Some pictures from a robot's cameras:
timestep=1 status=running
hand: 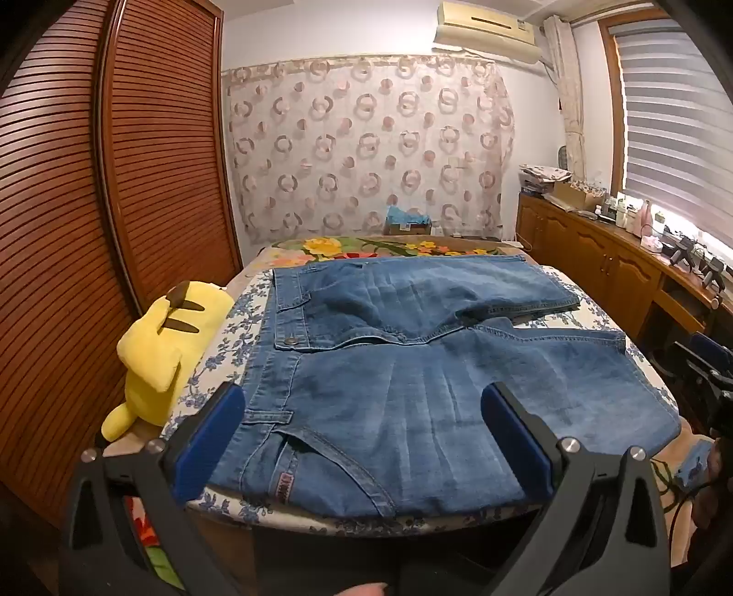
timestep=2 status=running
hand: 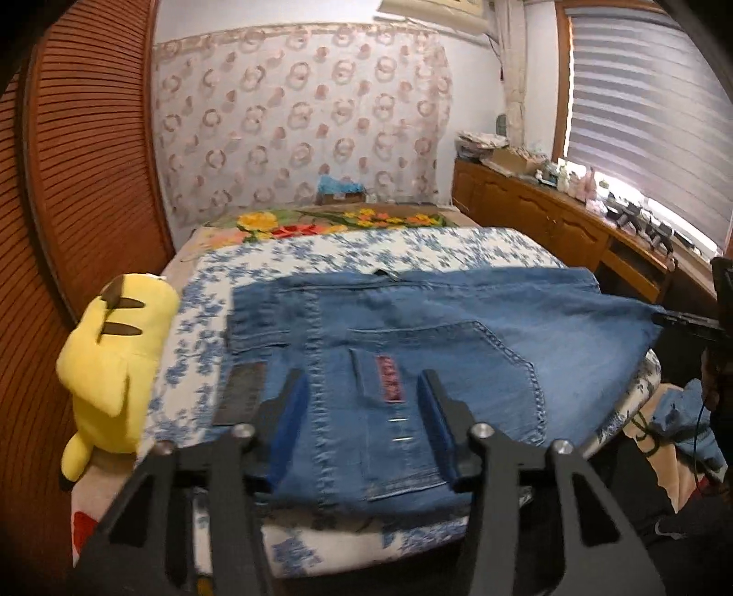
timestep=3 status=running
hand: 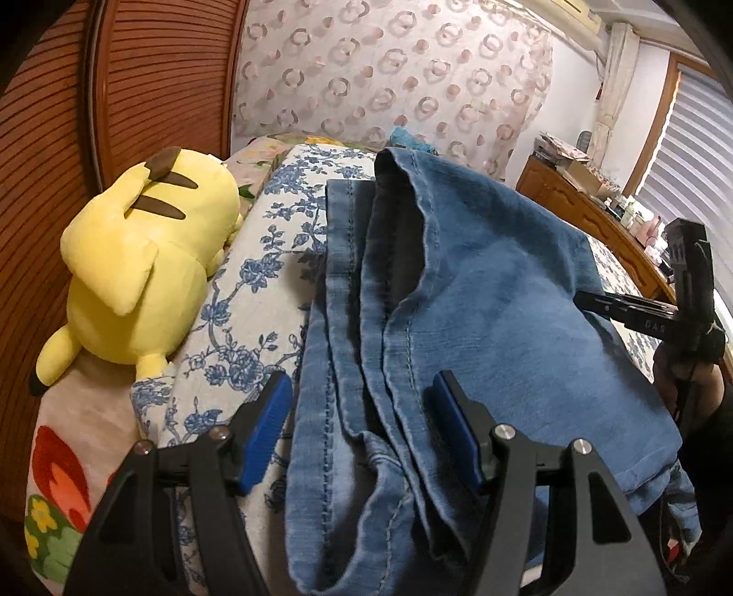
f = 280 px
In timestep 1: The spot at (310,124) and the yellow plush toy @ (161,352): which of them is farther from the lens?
The spot at (310,124).

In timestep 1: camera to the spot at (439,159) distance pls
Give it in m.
Roughly 1.92 metres.

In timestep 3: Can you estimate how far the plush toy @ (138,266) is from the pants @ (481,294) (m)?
Roughly 0.35 metres.

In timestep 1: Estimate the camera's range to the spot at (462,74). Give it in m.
Roughly 1.53 metres.

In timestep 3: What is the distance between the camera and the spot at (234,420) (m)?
Roughly 0.08 metres.

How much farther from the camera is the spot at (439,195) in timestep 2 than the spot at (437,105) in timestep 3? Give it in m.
0.70 metres.

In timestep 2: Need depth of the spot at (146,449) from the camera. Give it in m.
Roughly 0.16 metres.

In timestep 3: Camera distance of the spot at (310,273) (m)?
Roughly 0.18 metres.

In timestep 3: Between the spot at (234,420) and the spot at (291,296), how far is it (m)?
Roughly 0.09 metres.

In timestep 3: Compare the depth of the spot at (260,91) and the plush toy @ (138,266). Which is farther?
The spot at (260,91).

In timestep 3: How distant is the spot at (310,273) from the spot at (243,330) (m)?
Roughly 0.06 metres.

